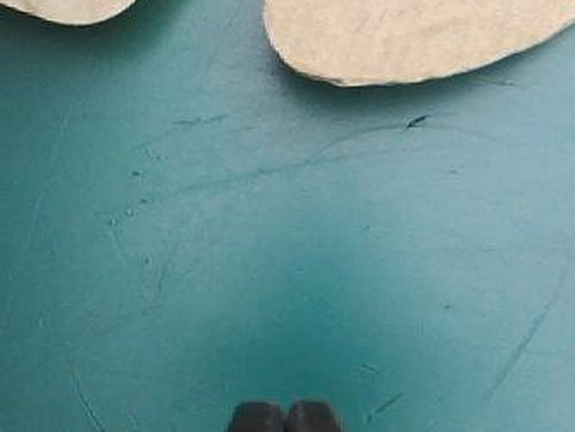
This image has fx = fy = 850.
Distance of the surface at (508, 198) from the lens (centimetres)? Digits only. 23.7
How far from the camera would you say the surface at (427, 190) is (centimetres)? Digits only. 23.8
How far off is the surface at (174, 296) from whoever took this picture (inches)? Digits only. 9.4
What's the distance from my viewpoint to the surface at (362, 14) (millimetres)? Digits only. 227
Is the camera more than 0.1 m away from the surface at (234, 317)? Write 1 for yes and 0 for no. 1
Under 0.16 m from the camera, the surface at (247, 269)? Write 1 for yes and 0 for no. 0
